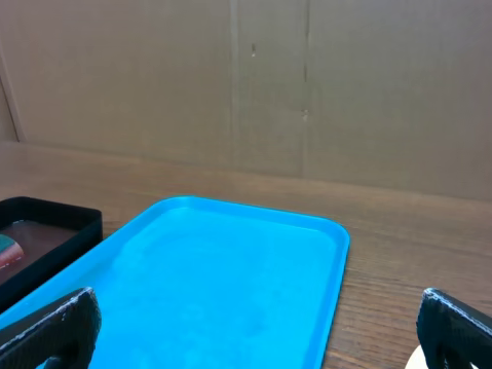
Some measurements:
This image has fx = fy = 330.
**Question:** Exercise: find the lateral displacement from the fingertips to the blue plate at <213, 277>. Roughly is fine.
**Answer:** 5 cm left

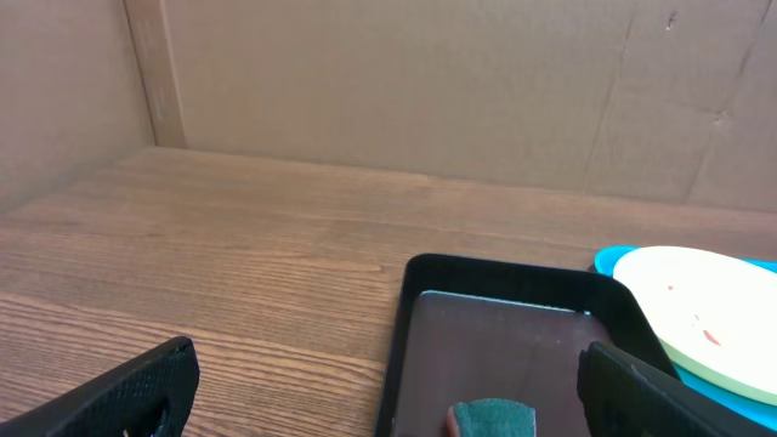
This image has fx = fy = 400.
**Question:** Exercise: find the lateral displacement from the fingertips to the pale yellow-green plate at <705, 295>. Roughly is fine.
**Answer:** 30 cm right

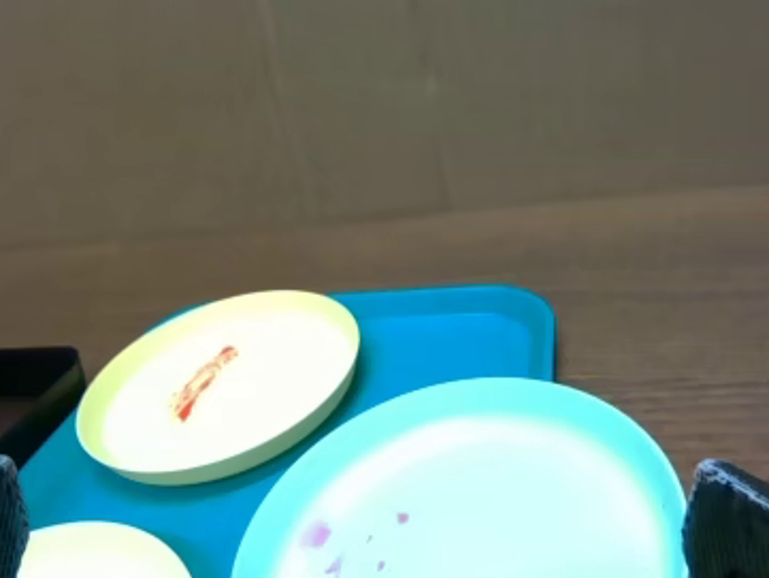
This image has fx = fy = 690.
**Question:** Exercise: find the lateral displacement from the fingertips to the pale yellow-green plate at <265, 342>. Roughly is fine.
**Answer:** 6 cm left

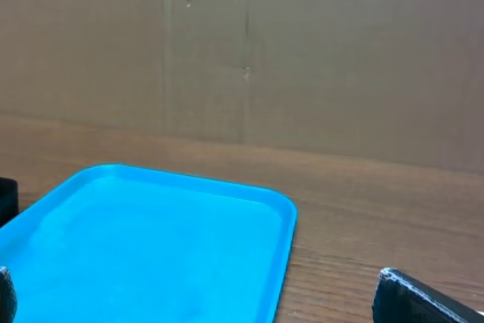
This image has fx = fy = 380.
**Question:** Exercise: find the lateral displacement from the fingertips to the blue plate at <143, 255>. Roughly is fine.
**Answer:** 5 cm left

